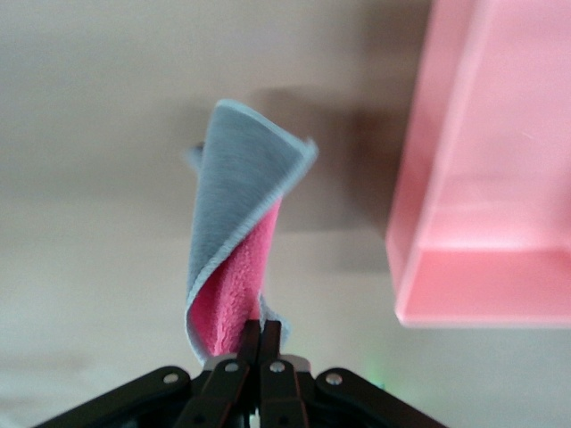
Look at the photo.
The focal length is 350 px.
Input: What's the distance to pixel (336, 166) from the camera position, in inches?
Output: Approximately 13.9 inches
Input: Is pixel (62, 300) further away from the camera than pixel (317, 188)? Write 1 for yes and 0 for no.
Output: 1
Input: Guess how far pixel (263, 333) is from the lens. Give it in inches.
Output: Approximately 5.7 inches
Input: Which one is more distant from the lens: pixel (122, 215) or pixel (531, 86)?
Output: Pixel (122, 215)
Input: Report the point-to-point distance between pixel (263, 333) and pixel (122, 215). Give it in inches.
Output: Approximately 12.3 inches
